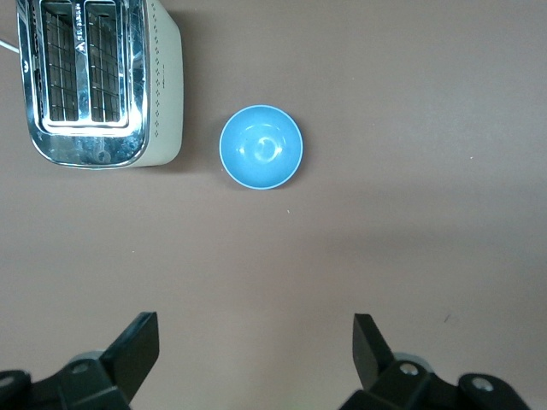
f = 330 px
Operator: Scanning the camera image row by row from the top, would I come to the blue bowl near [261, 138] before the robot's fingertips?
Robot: Yes.
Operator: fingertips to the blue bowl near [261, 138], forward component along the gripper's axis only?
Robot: Roughly 16.4 inches.
